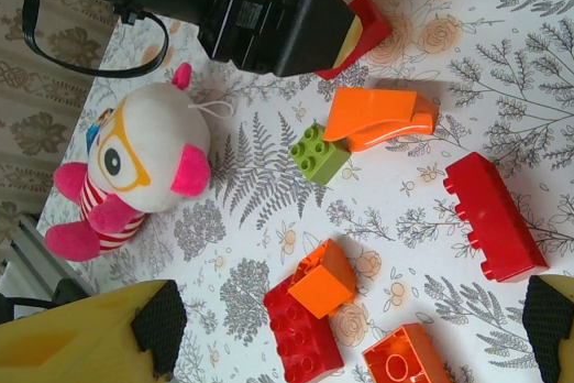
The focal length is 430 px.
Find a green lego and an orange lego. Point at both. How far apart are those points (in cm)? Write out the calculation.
Green lego: at (318, 156), depth: about 30.3 cm
Orange lego: at (322, 285), depth: about 26.5 cm
Difference across the image: about 7.8 cm
Depth difference = 30.3 - 26.5 = 3.8 cm
Distance = sqrt(difference across the image^2 + depth difference^2) = sqrt(7.8^2 + 3.8^2) = 8.7 cm
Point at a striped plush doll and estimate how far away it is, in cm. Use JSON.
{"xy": [146, 144], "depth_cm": 34.4}
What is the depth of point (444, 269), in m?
0.248
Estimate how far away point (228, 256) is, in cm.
35.6
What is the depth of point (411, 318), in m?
0.252
